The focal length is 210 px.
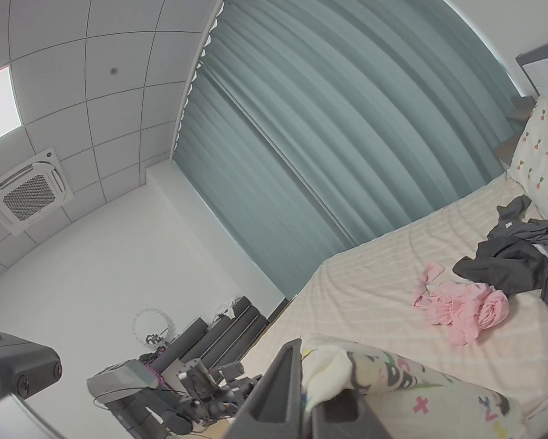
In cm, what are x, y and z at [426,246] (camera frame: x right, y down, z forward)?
(74.0, 12.3, 85.7)

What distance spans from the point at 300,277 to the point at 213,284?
1290 millimetres

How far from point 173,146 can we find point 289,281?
2655mm

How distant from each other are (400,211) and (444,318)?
1186 mm

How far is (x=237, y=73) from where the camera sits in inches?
70.04

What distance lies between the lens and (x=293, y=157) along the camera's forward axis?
6.050ft

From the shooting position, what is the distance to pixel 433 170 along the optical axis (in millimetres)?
1167

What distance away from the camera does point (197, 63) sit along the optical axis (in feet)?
6.587

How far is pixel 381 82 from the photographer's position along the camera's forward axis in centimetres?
113.0

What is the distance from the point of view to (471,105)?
0.860 m

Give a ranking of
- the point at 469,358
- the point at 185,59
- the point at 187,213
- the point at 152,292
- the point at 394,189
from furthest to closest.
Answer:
the point at 187,213
the point at 152,292
the point at 185,59
the point at 394,189
the point at 469,358

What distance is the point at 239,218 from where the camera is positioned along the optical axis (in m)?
2.843

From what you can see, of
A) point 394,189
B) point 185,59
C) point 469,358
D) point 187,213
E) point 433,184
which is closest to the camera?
point 469,358

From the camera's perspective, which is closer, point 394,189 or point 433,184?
point 433,184

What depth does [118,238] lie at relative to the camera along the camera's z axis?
8.821 feet

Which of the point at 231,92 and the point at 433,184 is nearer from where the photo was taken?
the point at 433,184

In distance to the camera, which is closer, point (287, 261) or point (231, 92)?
point (231, 92)

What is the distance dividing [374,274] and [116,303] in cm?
307.8

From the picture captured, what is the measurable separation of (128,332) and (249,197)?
2372mm

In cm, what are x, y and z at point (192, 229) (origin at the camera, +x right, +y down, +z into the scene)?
(-118.2, 13.6, 297.3)

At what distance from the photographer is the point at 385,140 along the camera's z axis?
129.3 cm

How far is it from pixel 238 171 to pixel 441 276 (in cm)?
220.4

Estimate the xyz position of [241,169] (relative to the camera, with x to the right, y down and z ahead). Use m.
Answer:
(-0.373, -0.564, 2.353)
